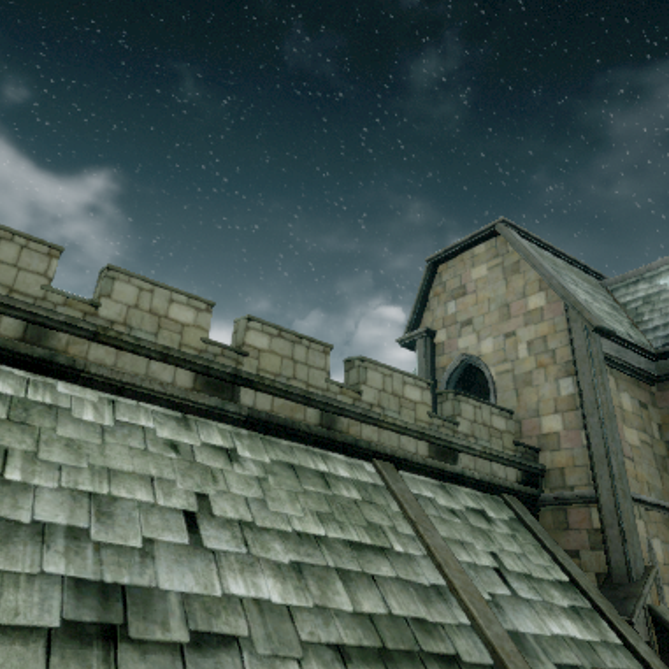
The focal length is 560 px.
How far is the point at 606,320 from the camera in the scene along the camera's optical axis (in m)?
16.7

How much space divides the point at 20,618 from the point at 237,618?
2.57m

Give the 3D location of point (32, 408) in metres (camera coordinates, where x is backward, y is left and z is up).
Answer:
(-7.87, 4.51, -1.11)

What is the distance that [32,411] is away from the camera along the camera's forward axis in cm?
780

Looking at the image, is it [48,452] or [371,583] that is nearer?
[48,452]

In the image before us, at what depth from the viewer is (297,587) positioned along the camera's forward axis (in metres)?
8.01

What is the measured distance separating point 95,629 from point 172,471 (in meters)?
2.95

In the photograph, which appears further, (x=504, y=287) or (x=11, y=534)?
(x=504, y=287)

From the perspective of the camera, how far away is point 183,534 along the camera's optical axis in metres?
7.56

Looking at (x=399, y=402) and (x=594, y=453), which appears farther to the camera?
(x=594, y=453)

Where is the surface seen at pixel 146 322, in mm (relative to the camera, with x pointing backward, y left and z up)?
(-9887, 3470, 221)

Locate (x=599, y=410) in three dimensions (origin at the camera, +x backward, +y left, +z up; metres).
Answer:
(-14.85, -6.24, -1.77)

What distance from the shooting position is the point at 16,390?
7968 millimetres

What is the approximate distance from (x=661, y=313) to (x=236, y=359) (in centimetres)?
1367

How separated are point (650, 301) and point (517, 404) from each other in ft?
19.1

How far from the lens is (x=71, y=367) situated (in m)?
8.77

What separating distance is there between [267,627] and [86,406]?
4244mm

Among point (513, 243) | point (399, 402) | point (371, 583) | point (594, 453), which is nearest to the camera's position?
point (371, 583)

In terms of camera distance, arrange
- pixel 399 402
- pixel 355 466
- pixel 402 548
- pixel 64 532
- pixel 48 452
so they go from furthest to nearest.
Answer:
pixel 399 402 → pixel 355 466 → pixel 402 548 → pixel 48 452 → pixel 64 532

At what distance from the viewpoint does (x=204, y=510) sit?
8222mm

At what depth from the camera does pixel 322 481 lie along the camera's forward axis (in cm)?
1074

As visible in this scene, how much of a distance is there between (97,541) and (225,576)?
68.7 inches

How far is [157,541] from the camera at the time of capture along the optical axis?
7.19 m
